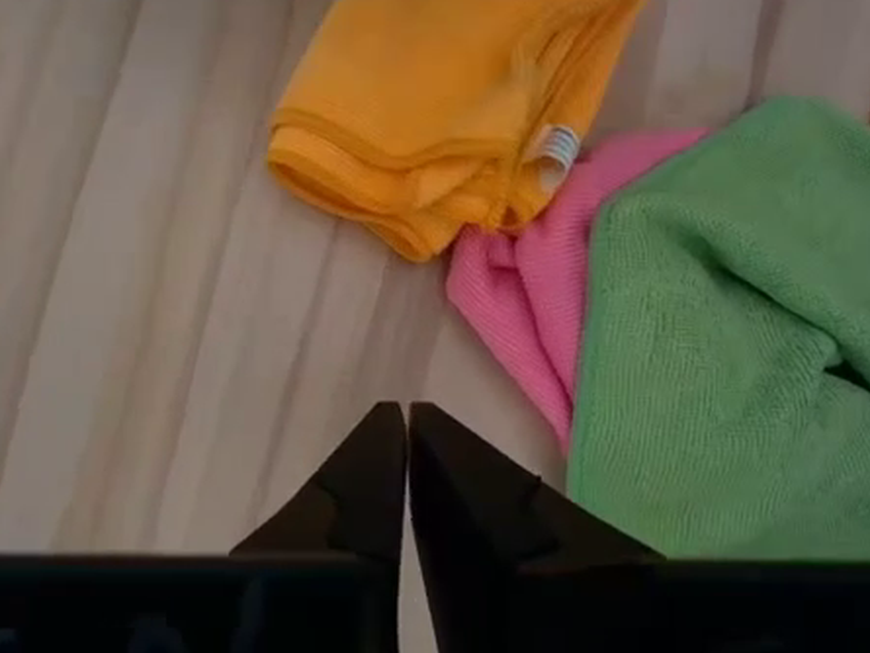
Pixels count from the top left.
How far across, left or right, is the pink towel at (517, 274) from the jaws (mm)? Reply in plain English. For the fingers to line up with the pink towel at (517, 274), the hand should shift 48mm right.
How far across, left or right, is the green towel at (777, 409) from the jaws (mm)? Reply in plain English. For the fingers to line up with the green towel at (777, 409), the hand should shift 136mm right.
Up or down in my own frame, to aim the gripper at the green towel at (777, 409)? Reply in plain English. In the gripper's frame, the vertical direction toward the green towel at (777, 409) is down.
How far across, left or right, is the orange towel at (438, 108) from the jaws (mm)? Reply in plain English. For the fingers to line up with the orange towel at (438, 108), the hand should shift 17mm right.
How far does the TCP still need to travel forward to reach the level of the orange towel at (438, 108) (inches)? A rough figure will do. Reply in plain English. The approach depth from the fingertips to the orange towel at (438, 108) is about 5in.
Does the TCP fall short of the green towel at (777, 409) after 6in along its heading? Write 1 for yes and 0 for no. 0
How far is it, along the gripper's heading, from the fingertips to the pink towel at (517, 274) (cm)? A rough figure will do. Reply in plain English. The pink towel at (517, 274) lies ahead of the gripper tips, along the gripper axis, by 13cm.
